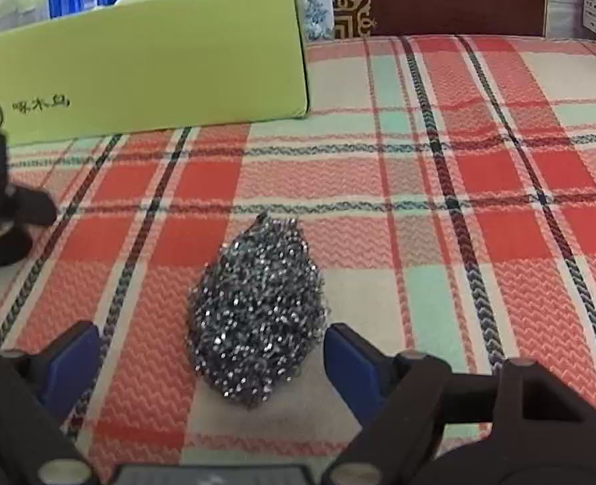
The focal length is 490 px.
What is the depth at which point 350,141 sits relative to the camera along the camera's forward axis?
291mm

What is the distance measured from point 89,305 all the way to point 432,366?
6.45 inches

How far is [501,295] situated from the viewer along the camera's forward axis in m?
0.200

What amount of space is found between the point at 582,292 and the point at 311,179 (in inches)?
6.01

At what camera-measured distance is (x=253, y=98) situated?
0.982ft

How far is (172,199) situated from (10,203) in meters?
0.099

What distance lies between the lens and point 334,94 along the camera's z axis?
33.2 centimetres

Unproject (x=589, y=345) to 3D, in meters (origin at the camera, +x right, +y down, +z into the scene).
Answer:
(0.121, 0.043, 0.176)

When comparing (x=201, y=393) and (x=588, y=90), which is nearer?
(x=201, y=393)

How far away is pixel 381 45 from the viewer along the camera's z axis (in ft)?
1.266

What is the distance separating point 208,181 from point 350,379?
17.9cm

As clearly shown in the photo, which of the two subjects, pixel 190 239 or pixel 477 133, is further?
pixel 477 133

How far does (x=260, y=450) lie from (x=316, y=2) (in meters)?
0.376

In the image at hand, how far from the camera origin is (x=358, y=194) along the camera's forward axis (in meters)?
0.256

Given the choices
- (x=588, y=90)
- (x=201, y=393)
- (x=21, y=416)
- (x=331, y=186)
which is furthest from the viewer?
(x=588, y=90)

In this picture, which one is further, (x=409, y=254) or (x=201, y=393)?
(x=409, y=254)

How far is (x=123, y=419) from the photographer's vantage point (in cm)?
16.6

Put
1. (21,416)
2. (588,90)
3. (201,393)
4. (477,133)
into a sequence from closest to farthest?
(21,416) → (201,393) → (477,133) → (588,90)

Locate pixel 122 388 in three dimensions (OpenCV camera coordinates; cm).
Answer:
(-6.5, 5.7, 17.7)

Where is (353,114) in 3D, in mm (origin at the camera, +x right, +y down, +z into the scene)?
(37, -81, 313)

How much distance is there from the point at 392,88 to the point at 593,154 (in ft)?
0.480

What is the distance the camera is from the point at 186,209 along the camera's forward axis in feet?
0.838

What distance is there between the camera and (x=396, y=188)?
258mm
